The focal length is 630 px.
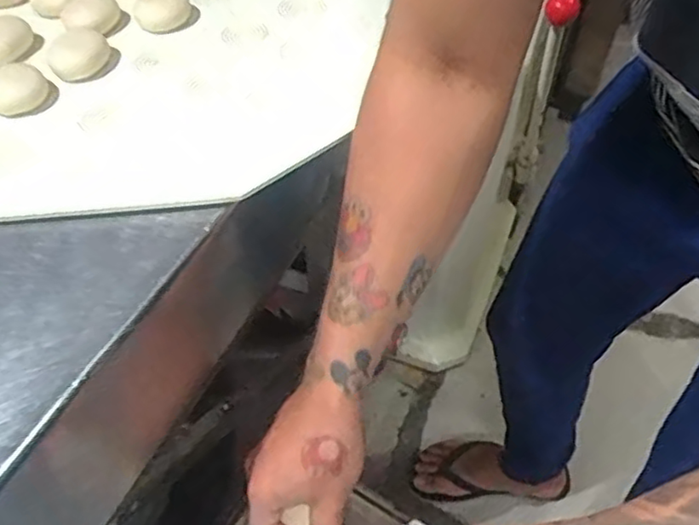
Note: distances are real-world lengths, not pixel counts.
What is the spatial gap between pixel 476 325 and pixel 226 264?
2.986 feet

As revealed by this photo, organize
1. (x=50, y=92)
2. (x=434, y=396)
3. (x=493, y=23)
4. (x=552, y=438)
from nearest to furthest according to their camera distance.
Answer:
(x=493, y=23), (x=50, y=92), (x=552, y=438), (x=434, y=396)

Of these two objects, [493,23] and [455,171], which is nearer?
[493,23]

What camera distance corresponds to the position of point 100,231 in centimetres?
40.6

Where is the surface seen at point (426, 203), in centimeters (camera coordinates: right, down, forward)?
(5.0, -3.8, 41.1)

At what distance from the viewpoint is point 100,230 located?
40.6cm

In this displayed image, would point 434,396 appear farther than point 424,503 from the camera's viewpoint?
Yes

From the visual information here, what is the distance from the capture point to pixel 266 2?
1.893 feet

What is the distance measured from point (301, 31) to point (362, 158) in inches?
9.08

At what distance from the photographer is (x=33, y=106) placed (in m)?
0.47

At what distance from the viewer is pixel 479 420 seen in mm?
1178

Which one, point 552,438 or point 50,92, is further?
point 552,438

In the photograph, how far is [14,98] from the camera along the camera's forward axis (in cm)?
46.6

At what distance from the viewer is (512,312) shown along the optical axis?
701 mm

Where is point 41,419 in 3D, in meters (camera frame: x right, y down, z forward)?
(-0.158, 0.081, 0.319)

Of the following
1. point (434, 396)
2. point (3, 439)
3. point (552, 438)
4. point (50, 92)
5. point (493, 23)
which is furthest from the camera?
point (434, 396)

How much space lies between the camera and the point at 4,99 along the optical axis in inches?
18.31

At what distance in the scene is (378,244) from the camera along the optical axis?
1.355ft

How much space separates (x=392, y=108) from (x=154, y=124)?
236 mm

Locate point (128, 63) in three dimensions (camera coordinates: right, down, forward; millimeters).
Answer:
(-184, -166, 521)

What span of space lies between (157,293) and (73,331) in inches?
2.00

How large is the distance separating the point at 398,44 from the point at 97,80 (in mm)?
262

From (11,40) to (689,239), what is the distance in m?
0.58
